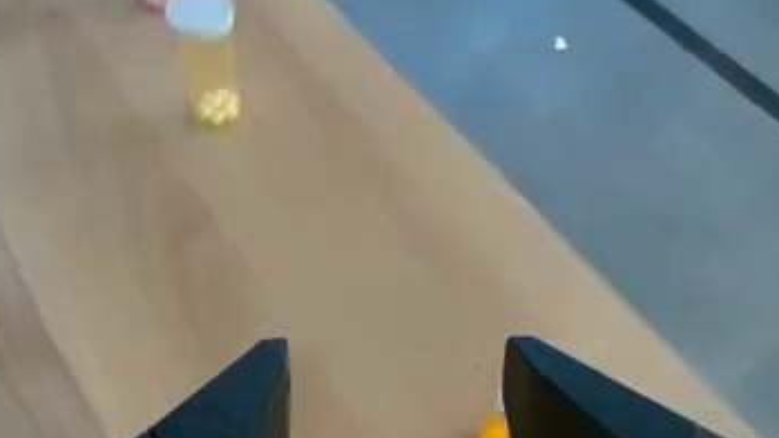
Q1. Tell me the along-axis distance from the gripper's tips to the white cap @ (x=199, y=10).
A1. 20.5 cm.

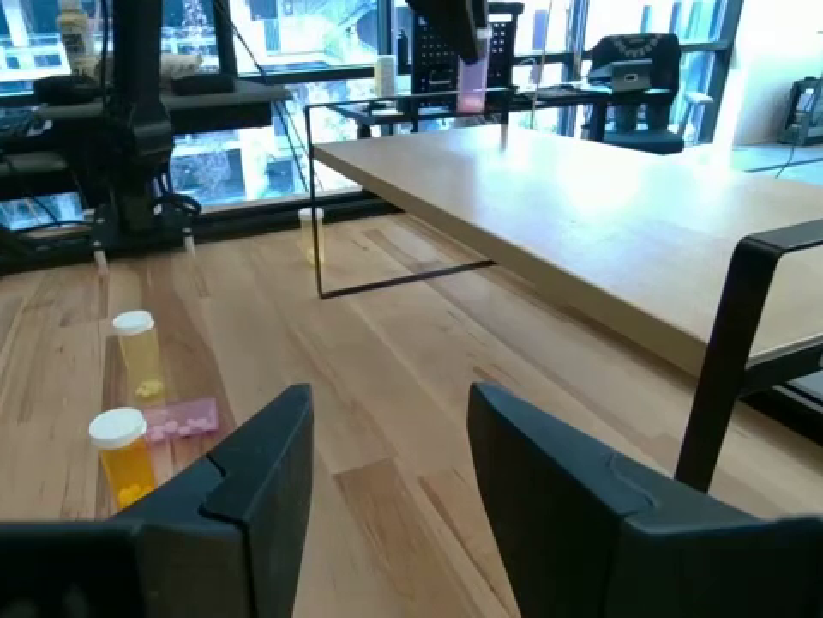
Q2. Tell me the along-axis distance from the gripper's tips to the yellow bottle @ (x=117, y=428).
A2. 13.9 cm.

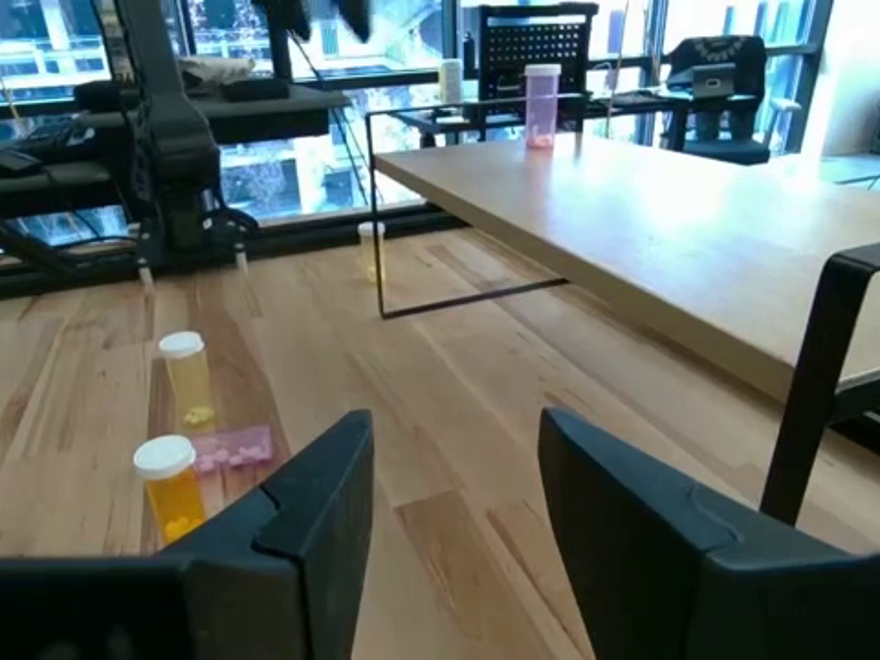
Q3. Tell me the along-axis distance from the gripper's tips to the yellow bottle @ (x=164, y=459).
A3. 13.9 cm.

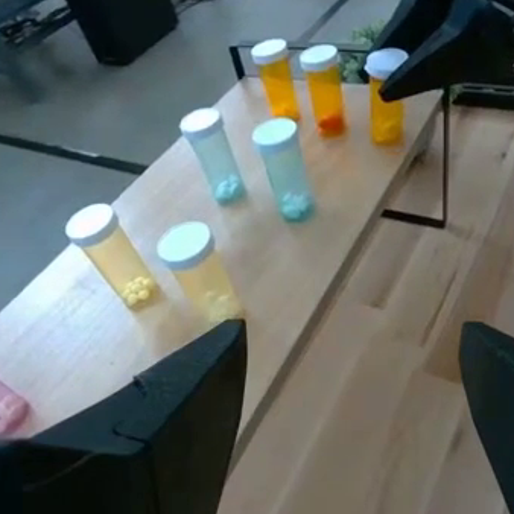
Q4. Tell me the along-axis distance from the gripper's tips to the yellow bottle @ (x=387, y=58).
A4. 24.5 cm.

